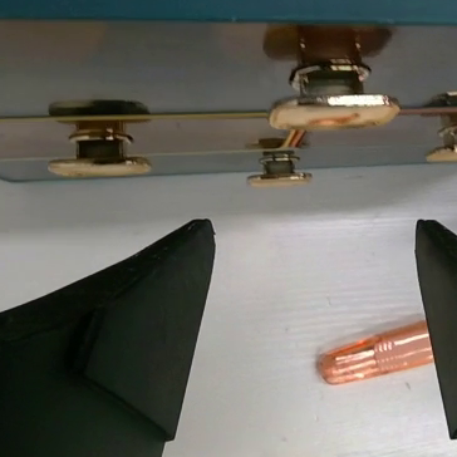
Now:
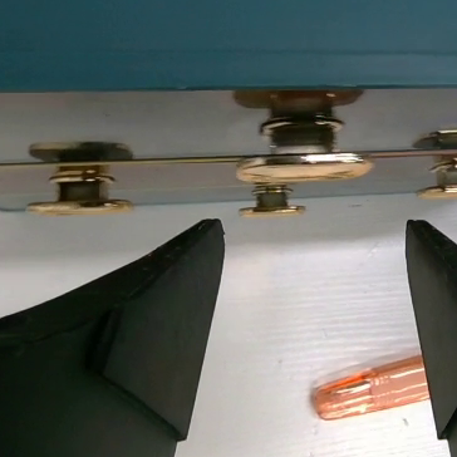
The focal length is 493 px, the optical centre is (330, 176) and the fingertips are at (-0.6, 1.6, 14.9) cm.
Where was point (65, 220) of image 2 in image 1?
[79, 188]
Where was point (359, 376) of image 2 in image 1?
[363, 342]
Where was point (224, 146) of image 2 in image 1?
[247, 99]
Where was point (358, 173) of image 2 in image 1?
[382, 122]
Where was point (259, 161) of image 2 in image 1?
[291, 102]
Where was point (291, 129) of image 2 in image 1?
[322, 76]
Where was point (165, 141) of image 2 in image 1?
[187, 92]
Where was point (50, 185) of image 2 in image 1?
[70, 143]
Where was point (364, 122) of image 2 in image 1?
[390, 69]
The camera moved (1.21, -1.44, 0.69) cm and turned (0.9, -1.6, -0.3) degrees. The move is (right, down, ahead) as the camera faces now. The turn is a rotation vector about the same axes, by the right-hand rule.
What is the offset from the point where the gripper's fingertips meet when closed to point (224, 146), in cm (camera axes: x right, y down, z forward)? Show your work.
Match in image 1: (247, 99)
Lens distortion: small
Corrected for the turn = (247, 99) rotated by (-0.9, 1.6, 0.3) degrees = (262, 107)
Parallax in y = 107 − 146 = -39 px
Pixels from centre = 107 − 176 = -69 px
Depth = (focal length × move down − pixels from centre × move ahead) / parallax = (493 × (-1.44) − (-69) × 0.69) / (-39) = (-709.92 − (-47.61)) / (-39) = -662.31 / (-39) = 17.0 cm
Right of the camera = (x − centre x) × depth / focal length = (224 − 330) × 17.0 / 493 = -3.7 cm
Down from the camera = (y − centre y) × depth / focal length = (146 − 176) × 17.0 / 493 = -1.0 cm
From the fingertips = (right, down, depth) − fingertips = (-3.7, -1.0, 17.0) − (-0.6, 1.6, 14.9) = (-3.1, -2.6, 2.1) cm
Between the fingers? no
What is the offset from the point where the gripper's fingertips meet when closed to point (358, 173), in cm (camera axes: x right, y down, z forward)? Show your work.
Match in image 1: (382, 122)
Lens distortion: small
Corrected for the turn = (382, 122) rotated by (-0.9, 1.6, 0.3) degrees = (396, 130)
Parallax in y = 130 − 173 = -43 px
Pixels from centre = 130 − 176 = -46 px
Depth = (focal length × move down − pixels from centre × move ahead) / parallax = (493 × (-1.44) − (-46) × 0.69) / (-43) = (-709.92 − (-31.74)) / (-43) = -678.18 / (-43) = 15.8 cm
Right of the camera = (x − centre x) × depth / focal length = (358 − 330) × 15.8 / 493 = 0.9 cm
Down from the camera = (y − centre y) × depth / focal length = (173 − 176) × 15.8 / 493 = -0.1 cm
From the fingertips = (right, down, depth) − fingertips = (0.9, -0.1, 15.8) − (-0.6, 1.6, 14.9) = (1.5, -1.7, 0.9) cm
Between the fingers? no
